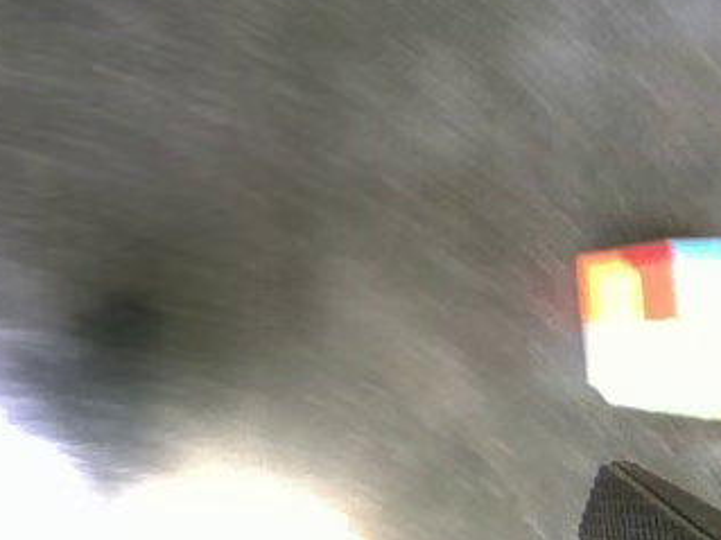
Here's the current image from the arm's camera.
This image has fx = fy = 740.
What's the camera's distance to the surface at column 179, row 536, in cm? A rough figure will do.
It's roughly 25 centimeters from the lens.
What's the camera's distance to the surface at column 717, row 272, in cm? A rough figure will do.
It's roughly 27 centimeters from the lens.
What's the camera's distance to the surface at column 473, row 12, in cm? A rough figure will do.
It's roughly 30 centimeters from the lens.
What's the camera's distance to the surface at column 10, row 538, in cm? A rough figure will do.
It's roughly 23 centimeters from the lens.
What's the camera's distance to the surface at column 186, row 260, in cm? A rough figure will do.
It's roughly 26 centimeters from the lens.
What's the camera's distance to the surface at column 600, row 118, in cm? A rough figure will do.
It's roughly 31 centimeters from the lens.
